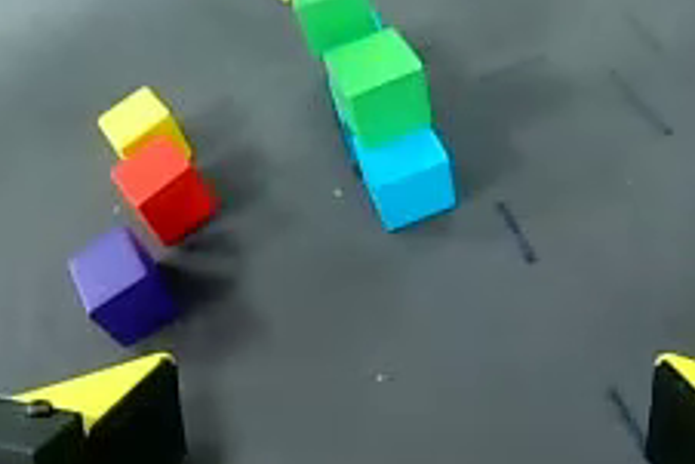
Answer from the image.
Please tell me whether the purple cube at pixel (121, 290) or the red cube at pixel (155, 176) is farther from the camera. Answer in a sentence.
That's the red cube.
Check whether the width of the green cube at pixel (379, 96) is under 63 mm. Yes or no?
yes
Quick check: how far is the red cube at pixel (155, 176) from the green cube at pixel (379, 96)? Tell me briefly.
Looks like 102 mm.
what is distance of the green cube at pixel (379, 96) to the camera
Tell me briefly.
About 234 mm.
